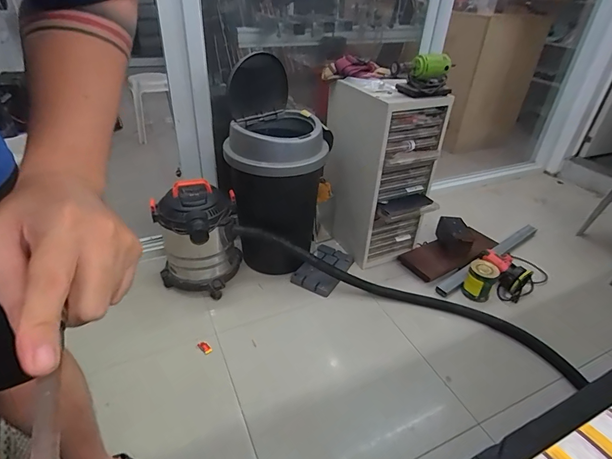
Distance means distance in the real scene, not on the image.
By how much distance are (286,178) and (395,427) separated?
89.5cm

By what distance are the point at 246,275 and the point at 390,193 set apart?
68.5 centimetres

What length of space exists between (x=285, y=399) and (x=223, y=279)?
49.2 centimetres

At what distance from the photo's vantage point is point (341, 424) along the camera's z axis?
1248mm

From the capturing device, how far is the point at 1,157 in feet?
1.578

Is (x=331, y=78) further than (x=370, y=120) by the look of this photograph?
Yes

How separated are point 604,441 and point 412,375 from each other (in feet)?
3.685

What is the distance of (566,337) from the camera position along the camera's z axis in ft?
4.370

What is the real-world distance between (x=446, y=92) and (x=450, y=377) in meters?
0.930

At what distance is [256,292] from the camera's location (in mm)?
1470

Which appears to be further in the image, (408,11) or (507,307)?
(408,11)

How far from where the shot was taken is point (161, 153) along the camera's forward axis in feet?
6.250

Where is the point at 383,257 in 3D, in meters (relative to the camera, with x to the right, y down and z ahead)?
(0.336, 0.119, 1.590)

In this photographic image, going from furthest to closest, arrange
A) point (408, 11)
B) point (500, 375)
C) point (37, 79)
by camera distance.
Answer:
1. point (408, 11)
2. point (500, 375)
3. point (37, 79)

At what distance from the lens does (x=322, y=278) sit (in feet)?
4.759

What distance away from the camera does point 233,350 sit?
4.545 feet

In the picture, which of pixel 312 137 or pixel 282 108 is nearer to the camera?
pixel 312 137

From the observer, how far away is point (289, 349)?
1.397 m

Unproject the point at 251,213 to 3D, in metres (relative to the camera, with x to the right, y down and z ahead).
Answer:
(-0.192, -0.057, 1.296)

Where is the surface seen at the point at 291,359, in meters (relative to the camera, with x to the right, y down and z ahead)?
(-0.055, 0.488, 1.379)

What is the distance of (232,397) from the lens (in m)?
1.080

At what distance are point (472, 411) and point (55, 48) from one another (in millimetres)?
1258

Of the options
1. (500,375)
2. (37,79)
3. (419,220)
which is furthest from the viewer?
(419,220)
